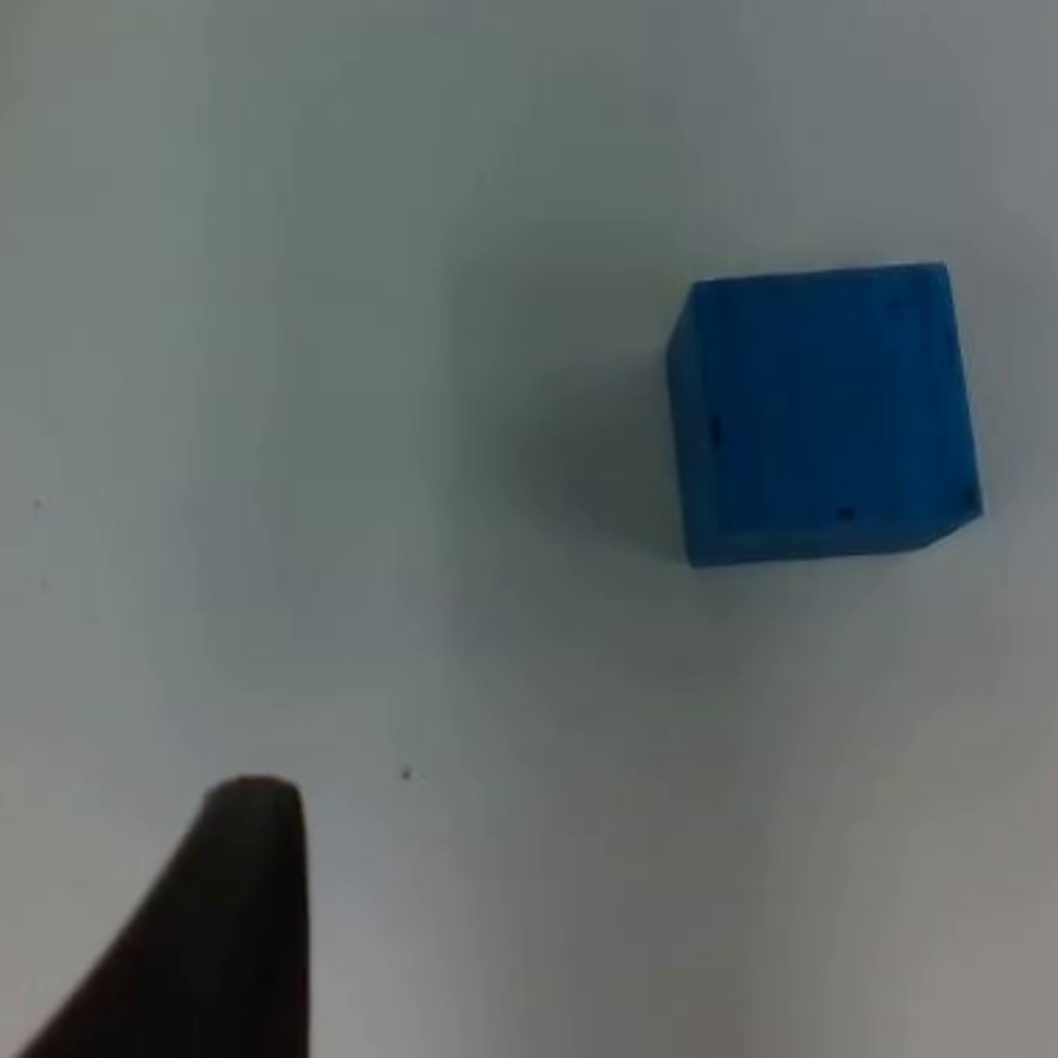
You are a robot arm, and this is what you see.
(1) Can you estimate how wide the blue block actually is? I need it in centimeters.
Solution: I'd estimate 5.8 cm.
(2) i need the depth for the blue block
I need it in centimeters.
Solution: Roughly 31.7 cm.
